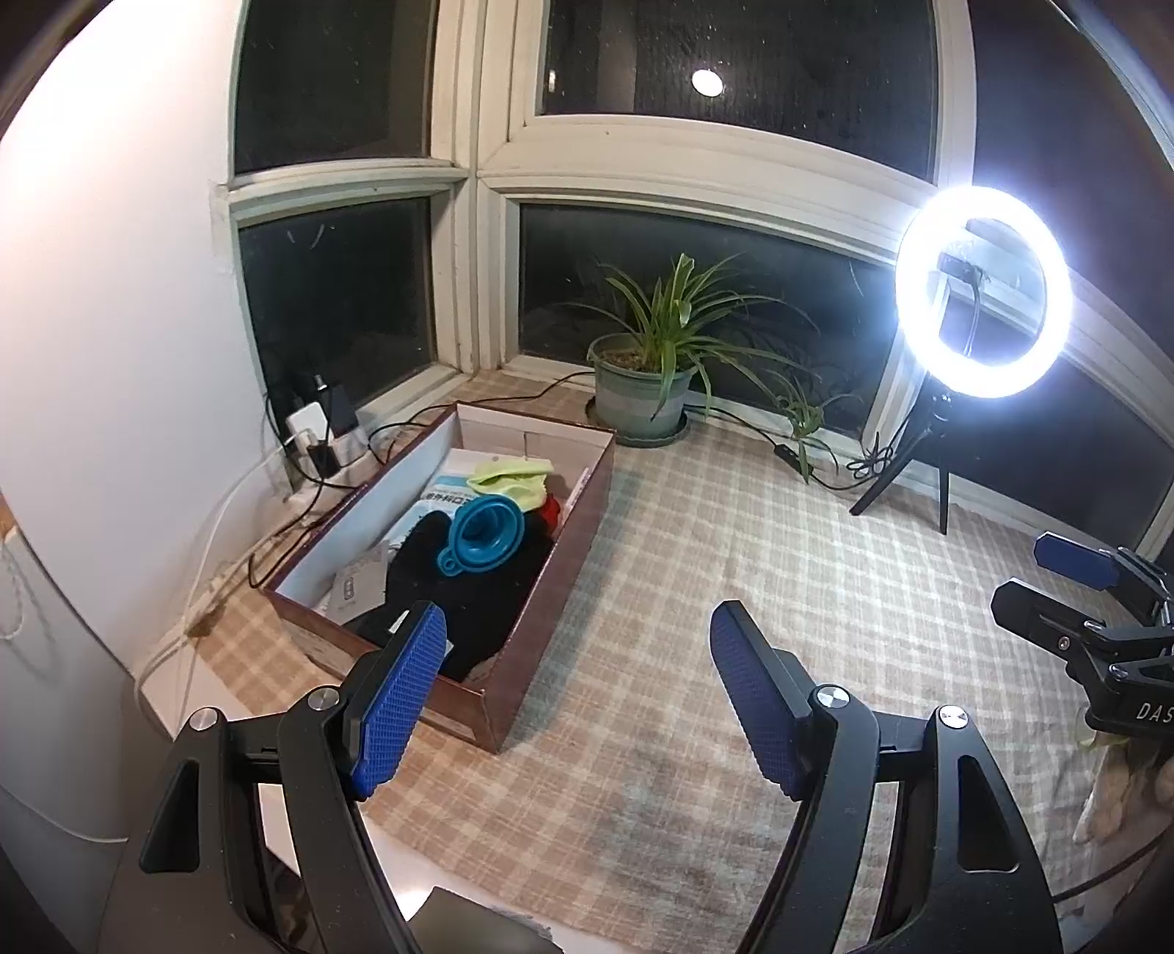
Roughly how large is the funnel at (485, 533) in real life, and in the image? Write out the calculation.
Physical size ≈ 6.6 cm
Opposite edges: (470, 574), (500, 495)
Size in the image = √((500 − 470)² + (574 − 495)²) = 85 px
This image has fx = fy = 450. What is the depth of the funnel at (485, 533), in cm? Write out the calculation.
Distance = focal length × physical size / size in the image = 450 × 6.6 / 85 = 34.9 cm
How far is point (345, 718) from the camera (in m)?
0.066
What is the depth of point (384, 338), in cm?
62.1
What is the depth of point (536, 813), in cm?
24.9
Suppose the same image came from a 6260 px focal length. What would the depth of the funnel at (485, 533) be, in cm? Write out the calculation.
Distance = focal length × physical size / size in the image = 6260 × 6.6 / 85 = 486.1 cm
